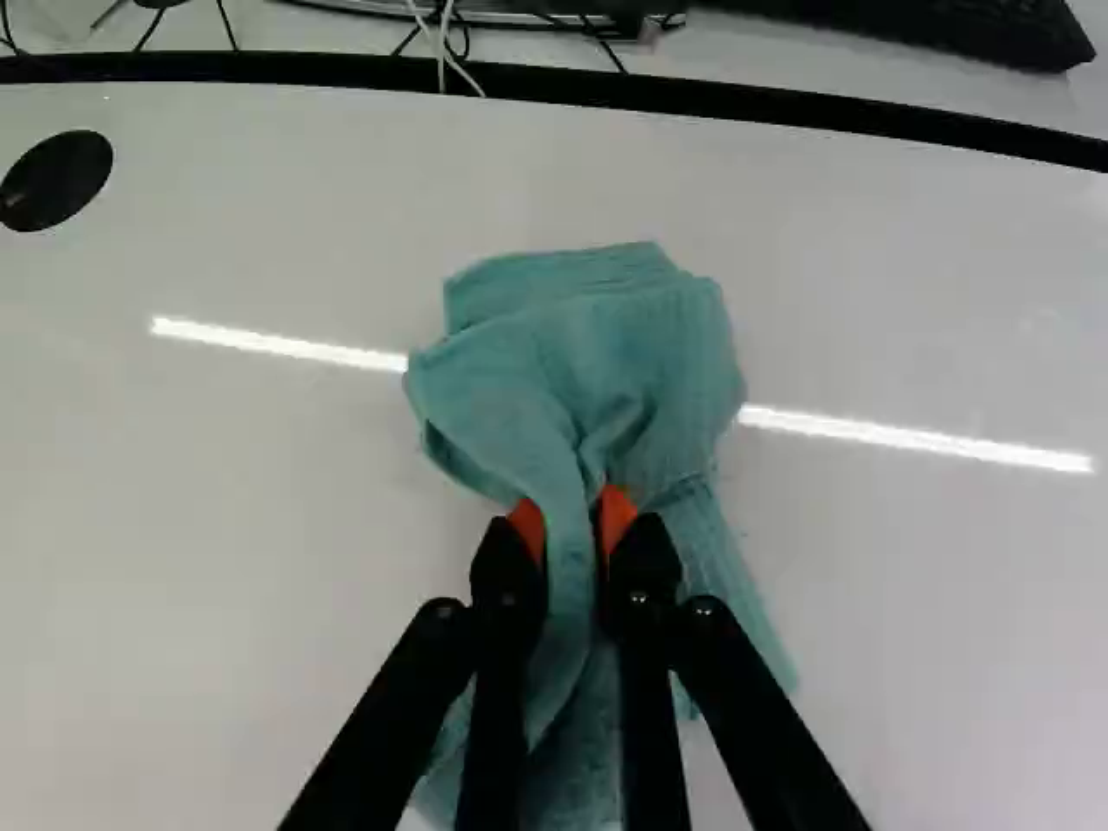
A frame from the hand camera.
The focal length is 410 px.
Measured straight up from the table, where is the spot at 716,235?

About 0.0 cm

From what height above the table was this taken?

About 21.5 cm

